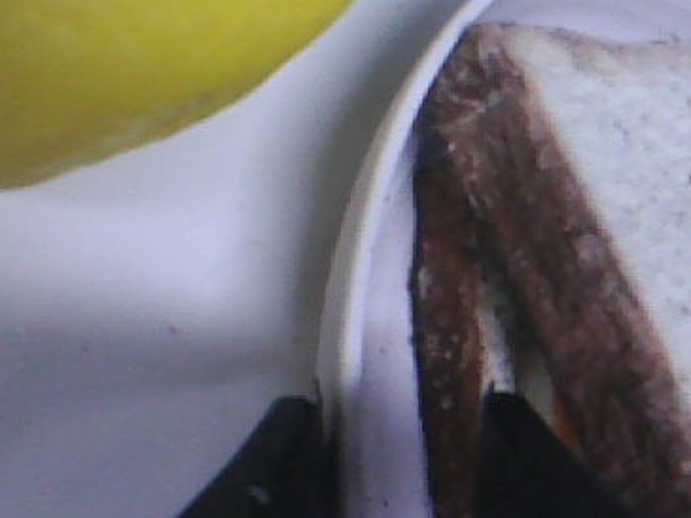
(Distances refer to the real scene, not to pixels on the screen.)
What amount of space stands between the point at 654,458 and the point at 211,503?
0.076 meters

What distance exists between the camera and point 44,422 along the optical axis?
0.128 metres

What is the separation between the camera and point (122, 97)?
3.71 inches

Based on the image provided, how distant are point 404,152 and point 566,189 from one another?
0.030 metres

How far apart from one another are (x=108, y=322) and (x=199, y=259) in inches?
0.71

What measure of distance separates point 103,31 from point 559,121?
8.1 centimetres

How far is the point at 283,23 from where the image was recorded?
3.93 inches

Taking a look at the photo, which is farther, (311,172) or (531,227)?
(311,172)

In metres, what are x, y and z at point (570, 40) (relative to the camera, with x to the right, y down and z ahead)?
(0.039, -0.038, 0.158)

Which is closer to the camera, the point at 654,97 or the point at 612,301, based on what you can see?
the point at 612,301

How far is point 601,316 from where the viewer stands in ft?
0.461

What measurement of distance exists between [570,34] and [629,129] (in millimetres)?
20

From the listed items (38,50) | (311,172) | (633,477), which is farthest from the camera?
(311,172)

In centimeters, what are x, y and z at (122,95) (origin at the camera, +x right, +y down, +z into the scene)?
(-2.2, -1.6, 9.4)

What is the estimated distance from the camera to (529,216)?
0.143 meters

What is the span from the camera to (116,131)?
100 millimetres

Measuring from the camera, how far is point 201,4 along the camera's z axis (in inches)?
3.61

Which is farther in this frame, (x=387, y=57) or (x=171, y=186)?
(x=387, y=57)

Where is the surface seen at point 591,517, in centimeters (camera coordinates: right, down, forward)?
(2.3, 2.4, 8.6)

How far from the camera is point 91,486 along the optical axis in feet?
0.430

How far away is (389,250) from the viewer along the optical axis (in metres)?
0.157

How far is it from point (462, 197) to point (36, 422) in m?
0.072

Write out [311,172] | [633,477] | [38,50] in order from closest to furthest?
[38,50], [633,477], [311,172]
